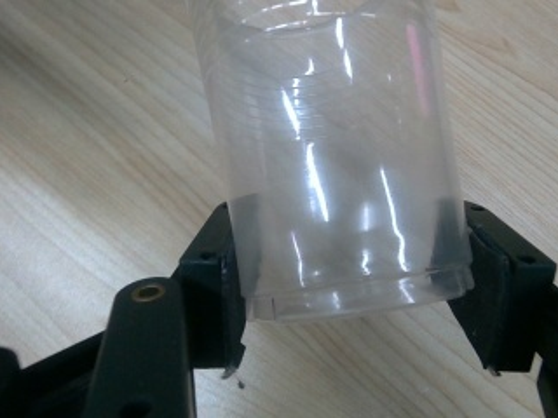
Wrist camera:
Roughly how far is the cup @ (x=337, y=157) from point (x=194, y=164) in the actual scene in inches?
4 inches
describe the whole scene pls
A clear plastic cup sits between two black gripper fingers, with bright reflections along its side. Behind it is a light surface with a wood-grain pattern. There's a small dark speck on the surface near the left finger.
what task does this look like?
Grasping a plastic cup
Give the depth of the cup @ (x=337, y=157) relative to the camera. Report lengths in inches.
3 inches
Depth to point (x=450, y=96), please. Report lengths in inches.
7 inches
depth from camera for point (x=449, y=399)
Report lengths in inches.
6 inches
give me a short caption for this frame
Clear plastic cup between black gripper fingers
